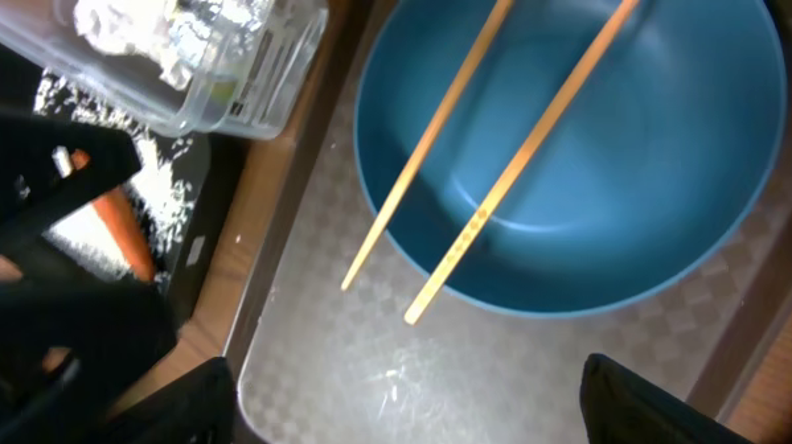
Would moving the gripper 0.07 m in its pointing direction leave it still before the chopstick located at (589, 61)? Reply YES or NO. YES.
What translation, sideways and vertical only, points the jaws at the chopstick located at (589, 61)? Depth aside, aligning with the chopstick located at (589, 61) needs a move of 0.088 m to the right and 0.063 m up.
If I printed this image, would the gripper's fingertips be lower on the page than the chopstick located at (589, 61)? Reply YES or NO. YES.
